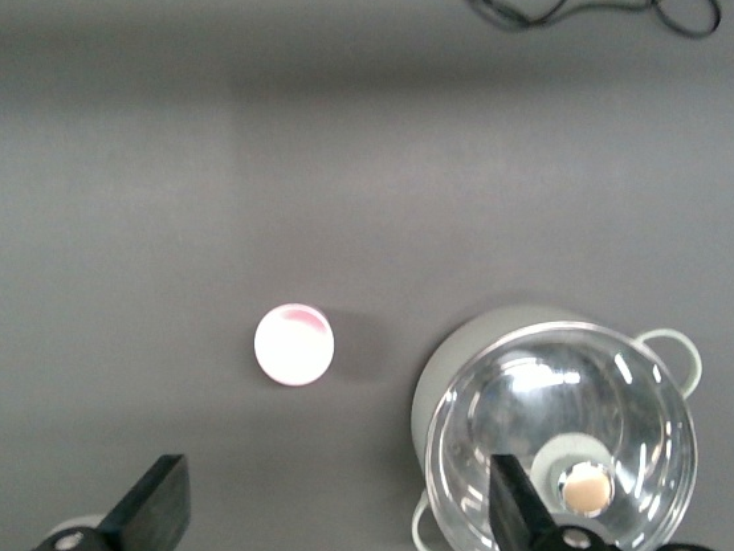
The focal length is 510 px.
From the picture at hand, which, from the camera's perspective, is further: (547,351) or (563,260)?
(563,260)

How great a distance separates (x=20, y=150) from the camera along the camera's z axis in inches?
22.14

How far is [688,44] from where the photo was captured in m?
0.562

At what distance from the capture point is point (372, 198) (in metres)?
0.566

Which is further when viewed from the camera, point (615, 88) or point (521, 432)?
point (615, 88)

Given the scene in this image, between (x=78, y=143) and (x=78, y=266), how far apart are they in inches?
5.34

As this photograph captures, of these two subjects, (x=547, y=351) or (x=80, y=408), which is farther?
(x=80, y=408)

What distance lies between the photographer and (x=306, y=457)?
1.889ft

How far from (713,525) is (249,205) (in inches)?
25.31

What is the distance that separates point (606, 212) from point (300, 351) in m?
0.366

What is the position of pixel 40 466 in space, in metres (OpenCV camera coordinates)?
(-0.376, 0.220, 0.574)

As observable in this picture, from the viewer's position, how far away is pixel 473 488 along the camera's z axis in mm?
485

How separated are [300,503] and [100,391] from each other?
261 millimetres

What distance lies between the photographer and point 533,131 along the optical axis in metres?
0.564

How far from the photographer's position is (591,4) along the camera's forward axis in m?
0.560

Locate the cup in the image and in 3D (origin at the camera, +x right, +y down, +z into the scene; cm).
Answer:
(294, 345), at (-7.4, 7.2, 52.4)

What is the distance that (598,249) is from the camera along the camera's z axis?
0.569 m

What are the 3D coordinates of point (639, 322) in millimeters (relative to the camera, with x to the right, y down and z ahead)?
(305, 53, 571)
